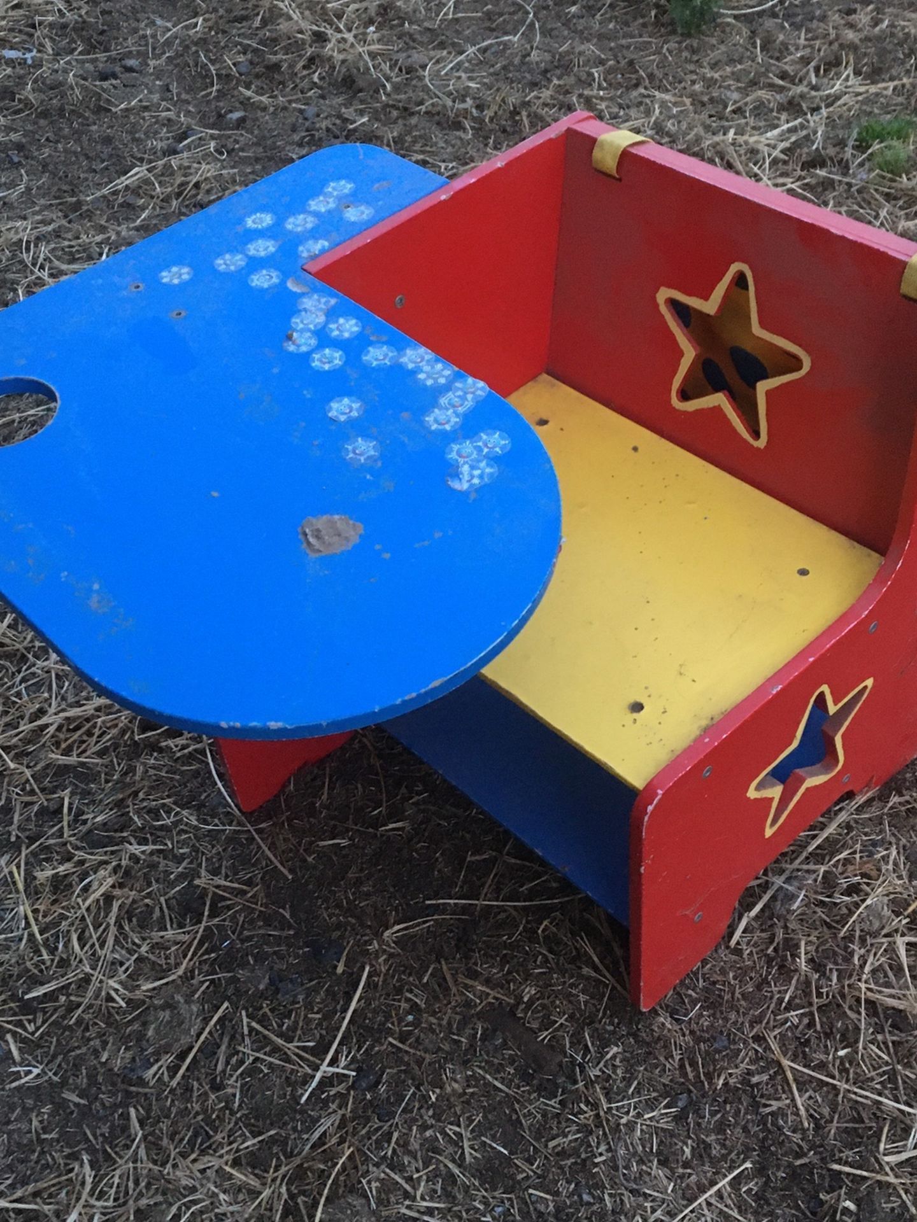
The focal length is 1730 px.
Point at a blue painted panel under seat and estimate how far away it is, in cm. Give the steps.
Pixel: (530, 785)
Opposite edges: (429, 704), (627, 868)
Apparent span = sqrt((627 - 429)^2 + (868 - 704)^2) = 257 px
Actual span ≈ 17.1 cm
Distance from the camera = focal length * actual span / apparent span = 1730 * 17.1 / 257 = 115.1 cm
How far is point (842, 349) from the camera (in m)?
1.111
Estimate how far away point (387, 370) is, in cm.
104.7
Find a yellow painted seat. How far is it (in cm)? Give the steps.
Pixel: (664, 590)
Opposite edges: (639, 788), (668, 443)
Apparent span = sqrt((668 - 639)^2 + (788 - 443)^2) = 346 px
Actual span ≈ 23.0 cm
Distance from the camera = focal length * actual span / apparent span = 1730 * 23.0 / 346 = 115.0 cm
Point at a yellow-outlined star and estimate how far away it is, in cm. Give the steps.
Pixel: (730, 353)
Opposite edges: (698, 297), (767, 439)
Apparent span = sqrt((767 - 698)^2 + (439 - 297)^2) = 158 px
Actual span ≈ 10.9 cm
Distance from the camera = focal length * actual span / apparent span = 1730 * 10.9 / 158 = 119.3 cm
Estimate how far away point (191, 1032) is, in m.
1.176
